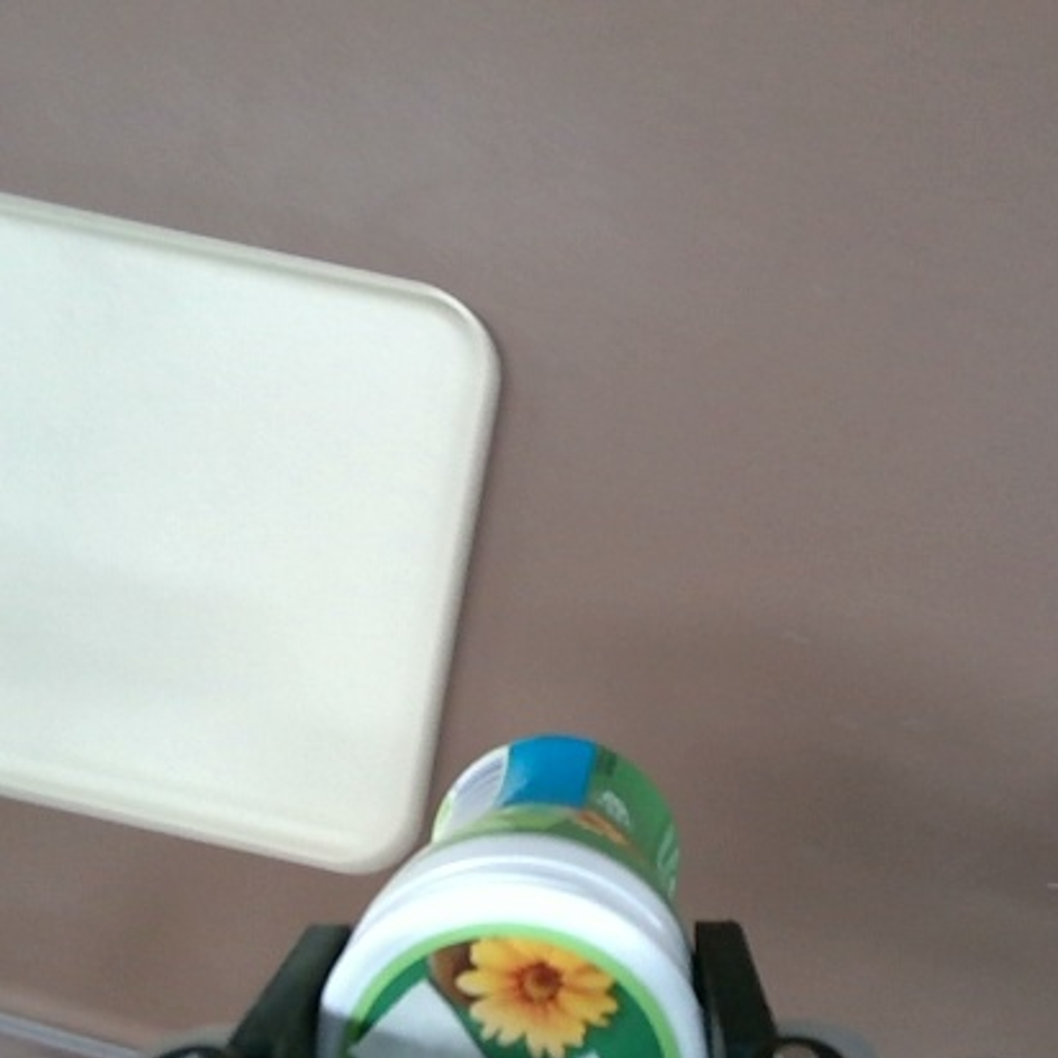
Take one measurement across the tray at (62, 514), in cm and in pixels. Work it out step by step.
Physical size ≈ 27.6 cm
Edge pixels: (17, 796), (143, 226)
Size in the image = √((143 - 17)² + (796 - 226)²) = 584 px
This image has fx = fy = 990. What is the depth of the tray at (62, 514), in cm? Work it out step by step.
Depth = focal length · physical size / size in the image = 990 · 27.6 / 584 = 46.8 cm
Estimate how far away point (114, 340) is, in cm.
43.0
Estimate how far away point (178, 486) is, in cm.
44.3
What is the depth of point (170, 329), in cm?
42.8
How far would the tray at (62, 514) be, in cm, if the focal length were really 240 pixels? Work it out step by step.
Depth = focal length · physical size / size in the image = 240 · 27.6 / 584 = 11.3 cm
